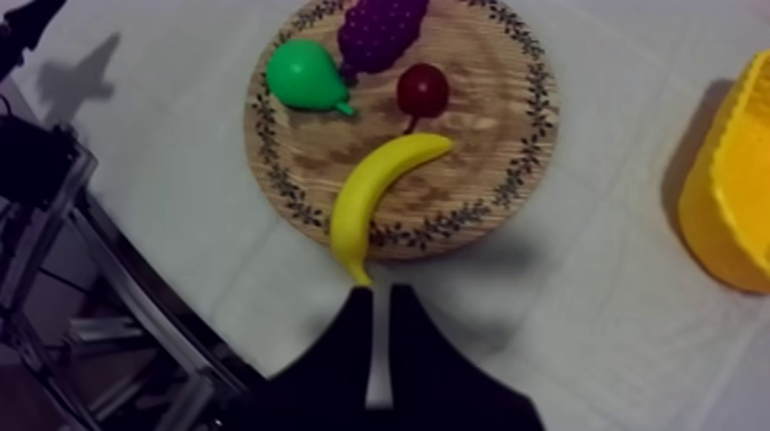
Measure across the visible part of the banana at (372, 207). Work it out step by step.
True span ≈ 12.5 cm
Endpoints: (340, 263), (416, 134)
Span in pixels = √((416 − 340)² + (263 − 134)²) = 150 px
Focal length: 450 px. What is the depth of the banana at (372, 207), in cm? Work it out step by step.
Distance = focal length × true span ÷ span in pixels = 450 × 12.5 ÷ 150 = 37.5 cm
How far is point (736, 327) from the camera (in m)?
0.344
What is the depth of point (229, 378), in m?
0.382
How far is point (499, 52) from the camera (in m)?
0.408
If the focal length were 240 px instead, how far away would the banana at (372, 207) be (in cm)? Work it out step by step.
Distance = focal length × true span ÷ span in pixels = 240 × 12.5 ÷ 150 = 20.0 cm
